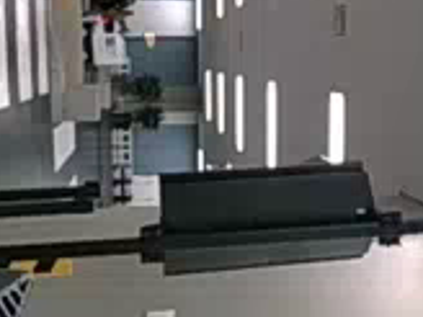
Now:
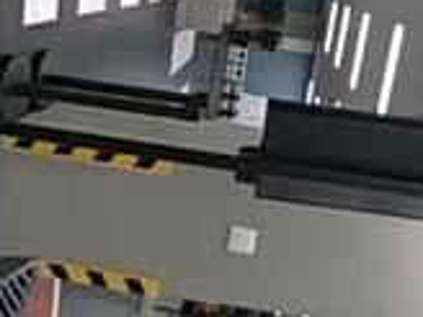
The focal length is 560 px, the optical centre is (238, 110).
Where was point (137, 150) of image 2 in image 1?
[34, 254]
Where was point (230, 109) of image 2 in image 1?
[124, 194]
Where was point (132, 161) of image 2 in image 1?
[30, 266]
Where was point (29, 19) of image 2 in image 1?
out of view
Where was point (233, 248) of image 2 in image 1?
out of view
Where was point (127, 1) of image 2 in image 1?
out of view
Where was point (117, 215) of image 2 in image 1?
out of view
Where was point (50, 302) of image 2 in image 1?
out of view
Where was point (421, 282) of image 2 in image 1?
out of view
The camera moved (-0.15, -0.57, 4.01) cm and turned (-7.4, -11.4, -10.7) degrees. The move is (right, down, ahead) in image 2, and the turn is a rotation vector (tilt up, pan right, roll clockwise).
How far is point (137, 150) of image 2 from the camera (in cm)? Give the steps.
Match in image 1: (34, 254)
Lens distortion: small
With the camera's turn undone = (34, 254) rotated by (7.4, 11.4, 10.7) degrees = (141, 146)
Disparity in x = 141 − 137 = 4 px, too small to triangulate
Depth ≈ 173.0 cm
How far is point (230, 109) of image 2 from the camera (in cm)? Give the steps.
Match in image 1: (124, 194)
Lens distortion: small
With the camera's turn undone = (124, 194) rotated by (7.4, 11.4, 10.7) degrees = (231, 109)
Disparity in x = 231 − 230 = 1 px, too small to triangulate
Depth ≈ 1143.7 cm
